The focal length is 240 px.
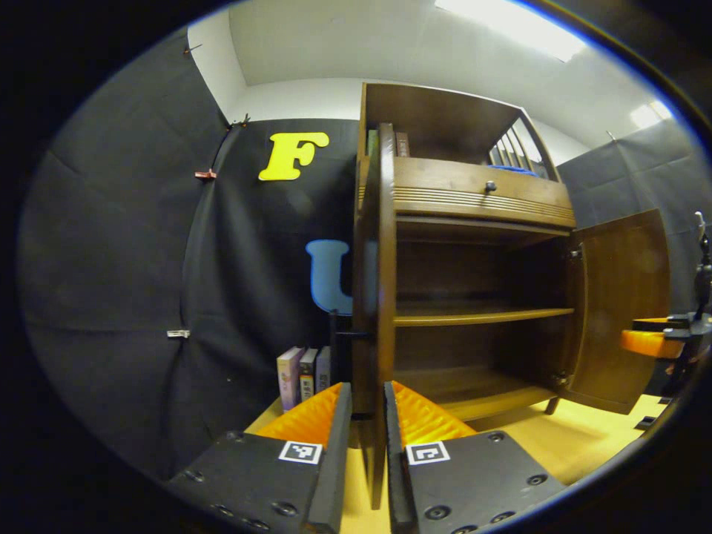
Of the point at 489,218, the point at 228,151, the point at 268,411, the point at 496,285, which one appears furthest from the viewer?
the point at 228,151

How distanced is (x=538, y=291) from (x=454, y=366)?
0.453 meters

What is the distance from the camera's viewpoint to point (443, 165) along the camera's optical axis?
0.466 metres

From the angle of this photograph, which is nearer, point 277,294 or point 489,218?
point 489,218

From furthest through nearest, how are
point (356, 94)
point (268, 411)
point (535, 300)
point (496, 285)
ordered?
point (356, 94) → point (496, 285) → point (535, 300) → point (268, 411)

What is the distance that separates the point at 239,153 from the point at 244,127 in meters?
0.219

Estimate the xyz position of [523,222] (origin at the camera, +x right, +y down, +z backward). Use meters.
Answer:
(0.384, -0.120, -0.438)

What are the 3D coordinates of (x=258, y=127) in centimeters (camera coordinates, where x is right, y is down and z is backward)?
(-50.7, -80.3, -94.2)

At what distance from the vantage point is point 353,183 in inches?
37.22

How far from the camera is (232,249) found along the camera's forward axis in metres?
0.842

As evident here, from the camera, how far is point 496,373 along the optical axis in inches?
27.34

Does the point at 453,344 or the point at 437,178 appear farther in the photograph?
the point at 453,344

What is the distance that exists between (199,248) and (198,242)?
0.100ft

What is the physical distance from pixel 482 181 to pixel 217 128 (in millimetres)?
1143

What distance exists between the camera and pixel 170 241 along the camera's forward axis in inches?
25.40

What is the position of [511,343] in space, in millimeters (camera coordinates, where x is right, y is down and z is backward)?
(604, 341, -739)

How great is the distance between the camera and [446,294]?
0.789 metres

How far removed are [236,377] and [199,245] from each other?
617mm

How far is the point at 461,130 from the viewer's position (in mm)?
743

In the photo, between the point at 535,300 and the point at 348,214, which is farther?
the point at 348,214

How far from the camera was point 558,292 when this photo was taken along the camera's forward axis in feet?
1.593

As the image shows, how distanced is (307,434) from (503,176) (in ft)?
2.038

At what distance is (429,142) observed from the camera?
86.1cm
